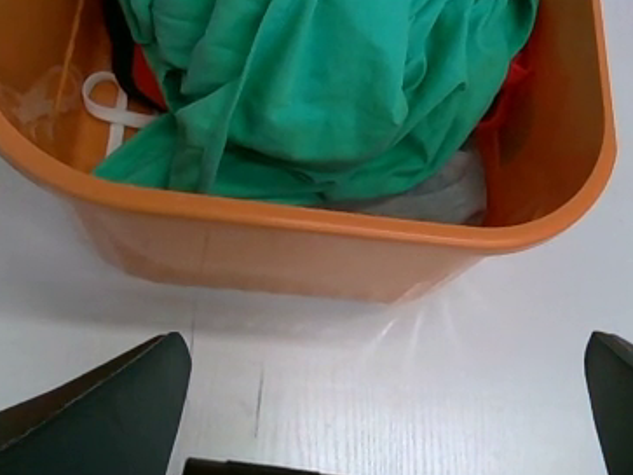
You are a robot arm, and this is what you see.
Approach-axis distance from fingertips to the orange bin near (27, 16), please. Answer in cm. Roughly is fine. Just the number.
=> 20
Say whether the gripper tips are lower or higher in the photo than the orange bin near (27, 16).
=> lower
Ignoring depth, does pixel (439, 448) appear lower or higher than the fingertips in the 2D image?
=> lower
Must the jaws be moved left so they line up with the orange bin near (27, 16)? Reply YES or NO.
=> YES
